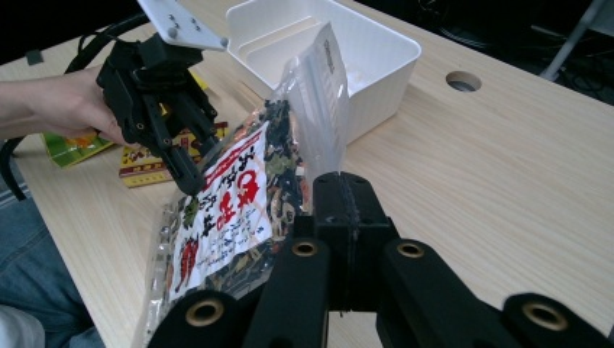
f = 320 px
[INFO] the point at x=464, y=213 distance to camera: 12.5 inches.
[INFO] the point at x=358, y=287 to the point at x=73, y=92 straight line: 11.1 inches.
[INFO] the point at x=157, y=193 or the point at x=73, y=92 farther away: The point at x=157, y=193.
[INFO] straight-line distance the point at x=57, y=312 to the point at x=94, y=142: 8.9 inches.
[INFO] the point at x=351, y=145 ↔ the point at x=157, y=193 distance: 9.0 inches.
[INFO] depth to the point at x=94, y=142: 14.9 inches.
